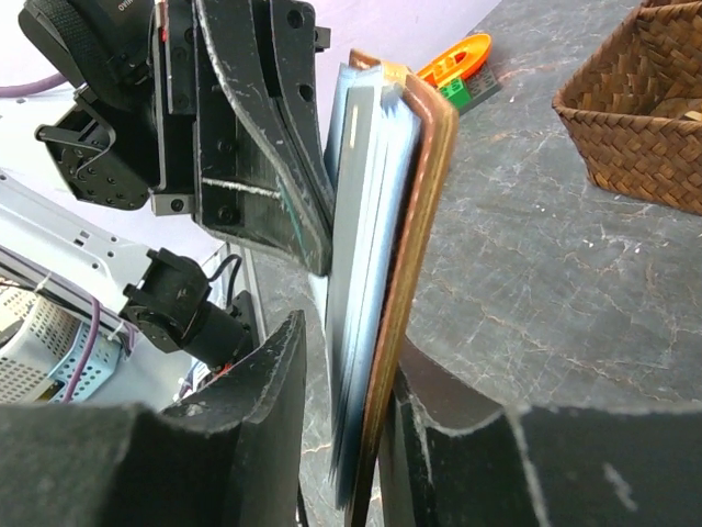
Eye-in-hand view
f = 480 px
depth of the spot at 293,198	17.0 cm.
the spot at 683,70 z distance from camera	33.9 cm.
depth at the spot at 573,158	39.7 cm.
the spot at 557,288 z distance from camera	33.1 cm.
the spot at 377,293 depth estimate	8.3 cm.
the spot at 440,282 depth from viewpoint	41.4 cm.
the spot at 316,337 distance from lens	48.3 cm.
